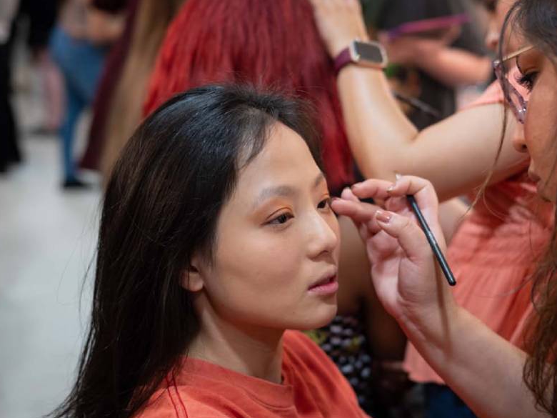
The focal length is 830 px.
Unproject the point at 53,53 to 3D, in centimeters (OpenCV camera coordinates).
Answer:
(-112, -78, 421)

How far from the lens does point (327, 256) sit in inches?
39.2

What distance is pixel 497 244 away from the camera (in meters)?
1.27

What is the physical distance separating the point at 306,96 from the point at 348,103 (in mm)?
86

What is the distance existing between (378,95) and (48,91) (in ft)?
15.7

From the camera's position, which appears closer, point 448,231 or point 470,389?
point 470,389

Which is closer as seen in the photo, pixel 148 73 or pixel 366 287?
pixel 366 287

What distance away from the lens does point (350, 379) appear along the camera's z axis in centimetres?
141

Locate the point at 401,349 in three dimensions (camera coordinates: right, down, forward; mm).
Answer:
(218, 247, 1465)

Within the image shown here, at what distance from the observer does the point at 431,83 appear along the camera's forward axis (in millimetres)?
2709

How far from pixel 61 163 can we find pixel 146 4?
324 centimetres

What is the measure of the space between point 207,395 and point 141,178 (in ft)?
0.86

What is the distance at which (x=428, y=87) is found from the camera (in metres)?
2.71

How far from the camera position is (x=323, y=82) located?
1.43 meters

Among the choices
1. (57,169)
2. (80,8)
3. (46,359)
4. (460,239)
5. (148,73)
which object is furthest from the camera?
(57,169)

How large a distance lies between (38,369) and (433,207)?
190 centimetres

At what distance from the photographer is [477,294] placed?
4.12 ft

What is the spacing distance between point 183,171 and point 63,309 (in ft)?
7.54

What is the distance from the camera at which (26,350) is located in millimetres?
2775

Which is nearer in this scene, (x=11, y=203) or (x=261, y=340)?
(x=261, y=340)

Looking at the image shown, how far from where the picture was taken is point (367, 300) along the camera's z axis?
1421mm

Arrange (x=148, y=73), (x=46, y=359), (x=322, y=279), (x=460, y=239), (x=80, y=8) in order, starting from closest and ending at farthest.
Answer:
(x=322, y=279) → (x=460, y=239) → (x=148, y=73) → (x=46, y=359) → (x=80, y=8)

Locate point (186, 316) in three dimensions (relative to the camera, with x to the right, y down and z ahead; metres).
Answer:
(-0.11, 0.13, 1.01)
